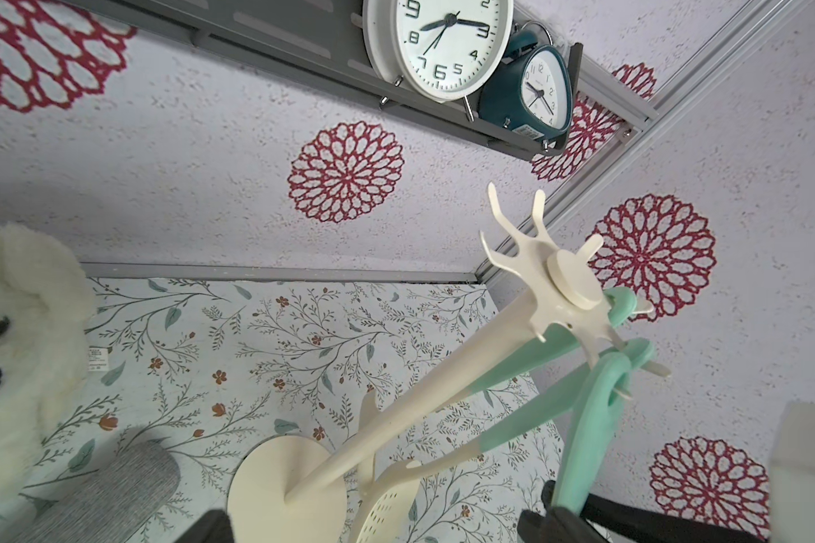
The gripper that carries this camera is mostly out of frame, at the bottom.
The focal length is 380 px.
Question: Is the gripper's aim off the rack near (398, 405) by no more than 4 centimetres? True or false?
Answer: False

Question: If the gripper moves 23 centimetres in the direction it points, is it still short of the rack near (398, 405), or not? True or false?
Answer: False

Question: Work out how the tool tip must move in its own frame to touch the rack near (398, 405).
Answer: 0.1 centimetres to the right / 7.6 centimetres down / 13.6 centimetres forward

